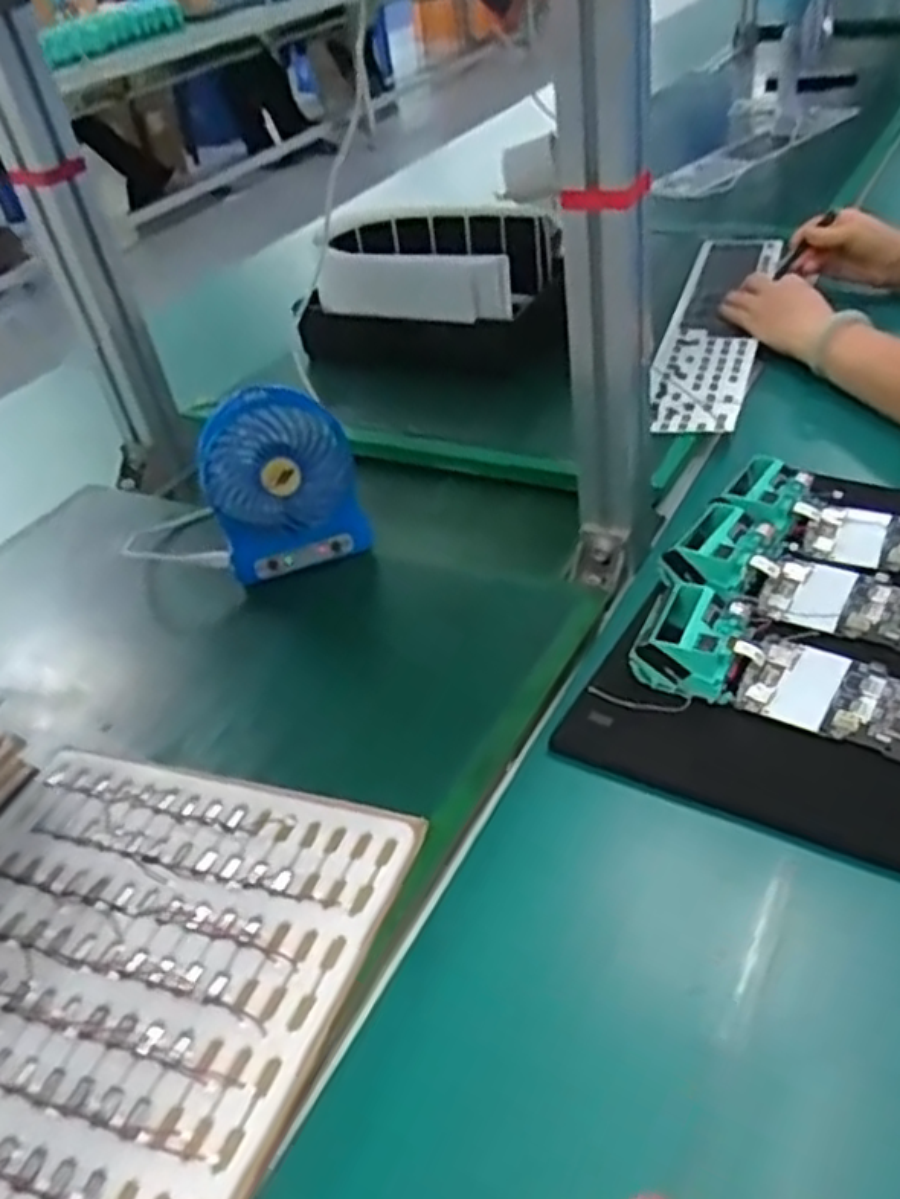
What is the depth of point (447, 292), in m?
0.90
